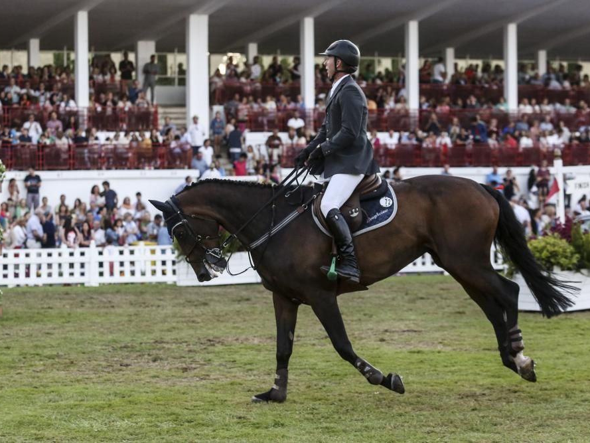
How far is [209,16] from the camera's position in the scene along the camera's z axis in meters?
34.5

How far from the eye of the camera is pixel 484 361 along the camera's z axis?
10979mm

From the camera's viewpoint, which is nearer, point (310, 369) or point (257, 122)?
point (310, 369)

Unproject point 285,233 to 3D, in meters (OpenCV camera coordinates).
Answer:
(-0.08, 0.10, 8.98)

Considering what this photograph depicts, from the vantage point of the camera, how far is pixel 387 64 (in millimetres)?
45272

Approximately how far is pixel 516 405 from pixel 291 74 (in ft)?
93.1

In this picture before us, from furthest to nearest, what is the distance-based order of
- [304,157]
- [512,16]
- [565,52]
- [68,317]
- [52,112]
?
[565,52] > [512,16] > [52,112] > [68,317] > [304,157]

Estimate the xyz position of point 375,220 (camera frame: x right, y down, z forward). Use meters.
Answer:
(0.68, -0.01, 9.03)

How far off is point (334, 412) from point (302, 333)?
5.10 meters

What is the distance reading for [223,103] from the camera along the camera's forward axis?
32.8 meters

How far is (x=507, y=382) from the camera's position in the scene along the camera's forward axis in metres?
9.68

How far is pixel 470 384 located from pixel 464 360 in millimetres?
1490

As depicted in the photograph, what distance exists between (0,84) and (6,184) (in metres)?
4.82

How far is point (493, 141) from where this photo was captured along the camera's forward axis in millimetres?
33394

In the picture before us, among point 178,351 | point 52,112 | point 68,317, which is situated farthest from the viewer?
point 52,112

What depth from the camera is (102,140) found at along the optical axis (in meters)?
28.9

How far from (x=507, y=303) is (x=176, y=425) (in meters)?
3.05

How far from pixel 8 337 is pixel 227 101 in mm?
20139

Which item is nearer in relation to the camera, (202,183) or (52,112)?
(202,183)

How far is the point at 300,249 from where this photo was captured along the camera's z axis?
29.1 feet

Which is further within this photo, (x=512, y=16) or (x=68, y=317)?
(x=512, y=16)

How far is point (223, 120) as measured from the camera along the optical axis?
3140cm

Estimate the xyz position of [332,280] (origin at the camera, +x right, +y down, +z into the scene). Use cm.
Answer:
(31, 49, 885)
